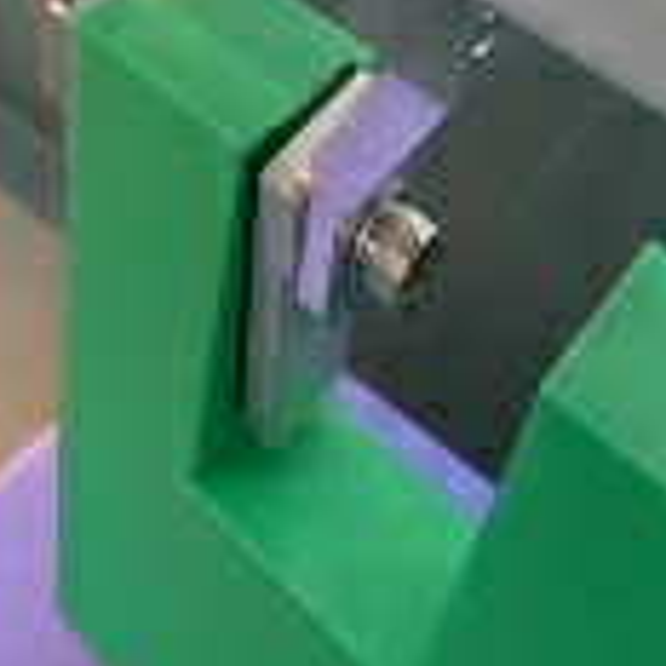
The nearer to the camera, of the surface at (439, 456) and the surface at (508, 588), is the surface at (508, 588).
The surface at (588, 370) has a depth from the camera of 0.100 m.
As the crow flies, the surface at (508, 588) to the surface at (14, 140) is 0.390 m.
Relative to the camera, the surface at (14, 140) sits at a depth of 0.439 m.
The vector from the surface at (37, 531) to the surface at (238, 651) has a length of 0.106 m.
